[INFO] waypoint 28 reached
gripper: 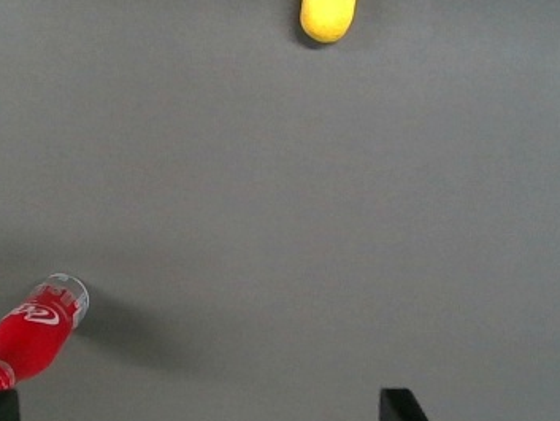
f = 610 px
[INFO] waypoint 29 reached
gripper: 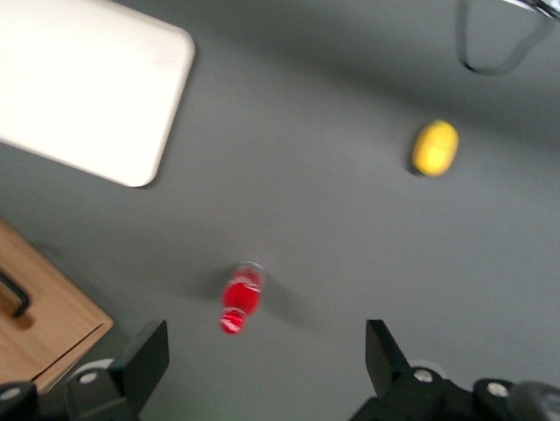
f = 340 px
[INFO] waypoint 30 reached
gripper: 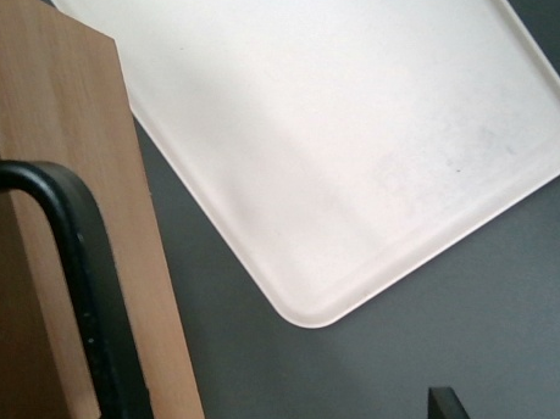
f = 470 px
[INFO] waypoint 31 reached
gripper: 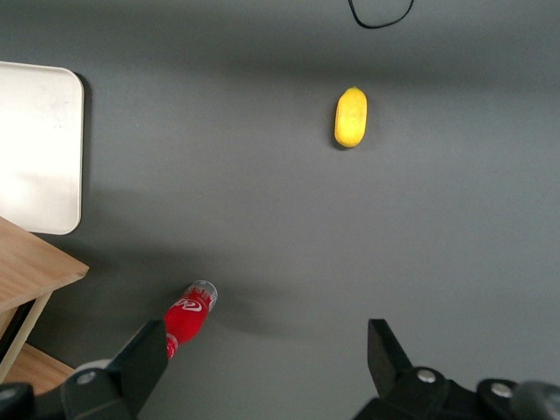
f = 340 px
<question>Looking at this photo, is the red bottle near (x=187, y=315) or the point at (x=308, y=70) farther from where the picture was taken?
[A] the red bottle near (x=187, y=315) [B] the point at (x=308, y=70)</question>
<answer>B</answer>
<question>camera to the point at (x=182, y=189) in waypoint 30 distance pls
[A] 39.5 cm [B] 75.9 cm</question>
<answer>A</answer>
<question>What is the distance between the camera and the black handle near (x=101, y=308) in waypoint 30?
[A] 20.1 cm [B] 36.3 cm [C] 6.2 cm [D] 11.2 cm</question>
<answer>D</answer>
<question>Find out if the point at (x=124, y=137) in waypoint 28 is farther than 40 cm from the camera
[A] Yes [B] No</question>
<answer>A</answer>
